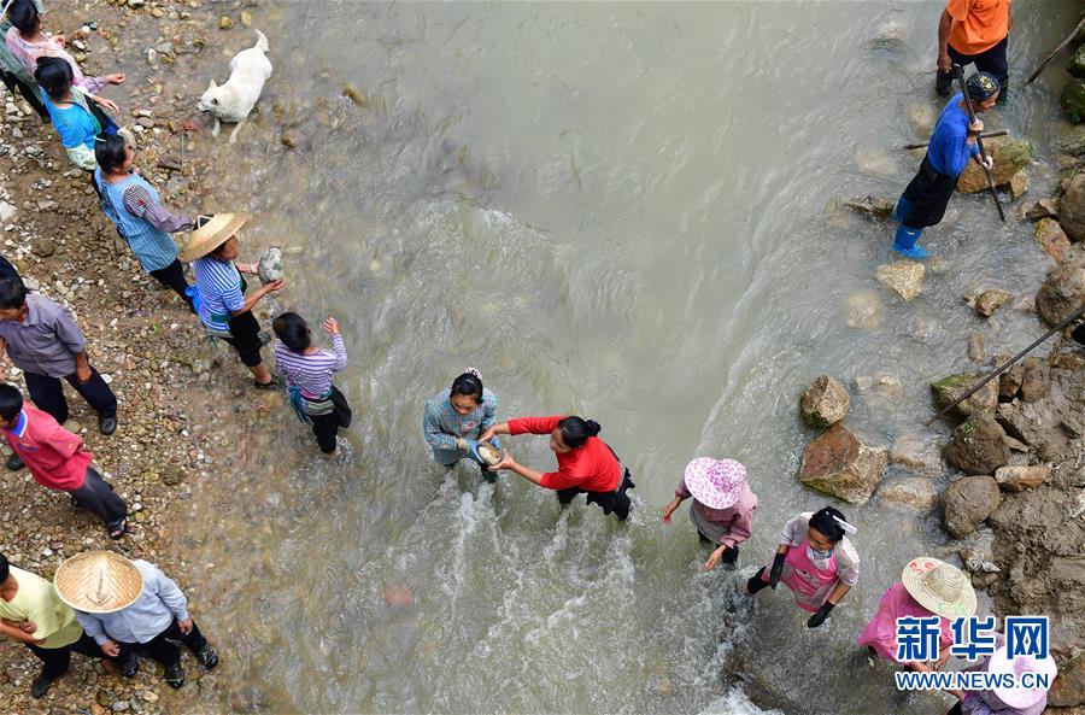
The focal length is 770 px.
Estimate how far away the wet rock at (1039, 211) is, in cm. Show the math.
Endpoints: (1023, 213), (1059, 208)
Actual span: about 35.9 cm
Span in pixels = sqrt((1059 - 1023)^2 + (213 - 208)^2) = 36 px
Depth = focal length * actual span / span in pixels = 770 * 35.9 / 36 = 767.9 cm
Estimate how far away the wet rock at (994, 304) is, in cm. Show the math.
Endpoints: (976, 313), (1005, 290)
Actual span: about 34.4 cm
Span in pixels = sqrt((1005 - 976)^2 + (313 - 290)^2) = 37 px
Depth = focal length * actual span / span in pixels = 770 * 34.4 / 37 = 715.9 cm
